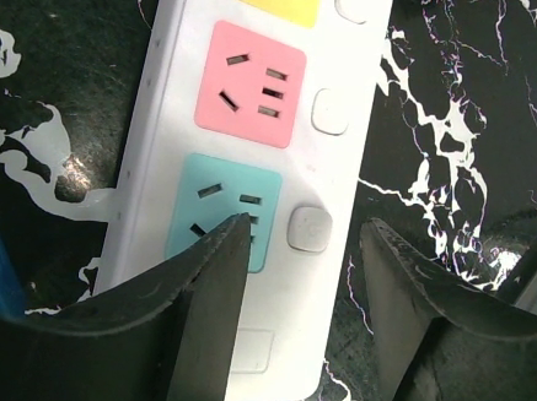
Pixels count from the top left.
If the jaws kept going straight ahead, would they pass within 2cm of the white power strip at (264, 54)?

No.

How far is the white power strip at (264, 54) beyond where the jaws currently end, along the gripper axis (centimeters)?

4.6cm.

